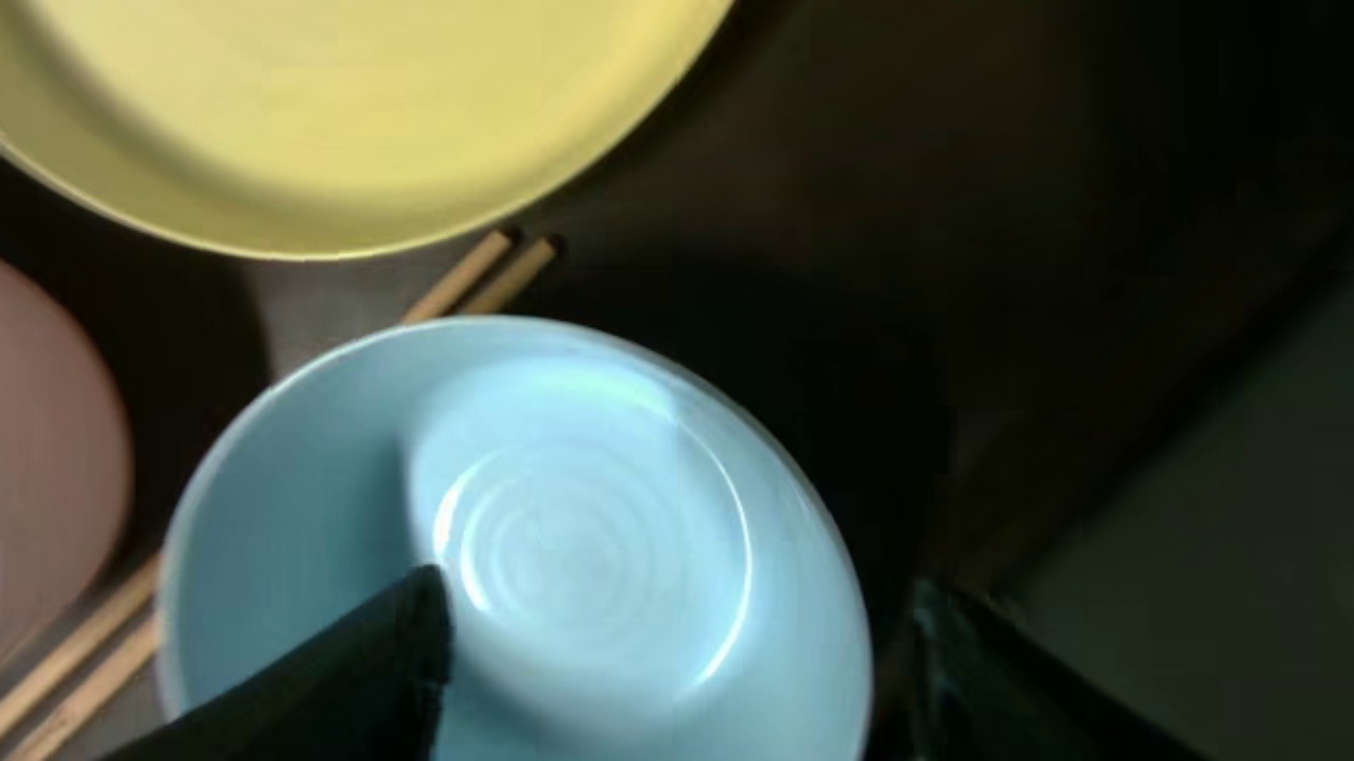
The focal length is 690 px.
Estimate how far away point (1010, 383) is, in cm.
14.5
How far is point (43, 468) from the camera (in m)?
0.162
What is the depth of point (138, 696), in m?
0.171
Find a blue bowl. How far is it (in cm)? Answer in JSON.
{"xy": [572, 508], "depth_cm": 15.1}
